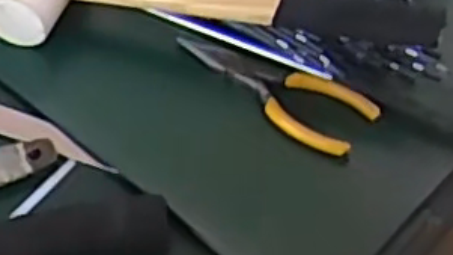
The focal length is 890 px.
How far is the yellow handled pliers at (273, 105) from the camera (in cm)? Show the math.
Edge pixels: (177, 39), (380, 115)
True size across the line of sight ~ 12.5 cm
Apparent size = sqrt((380 - 177)**2 + (115 - 39)**2) = 217 px
Depth = focal length * true size / apparent size = 890 * 12.5 / 217 = 51.3 cm
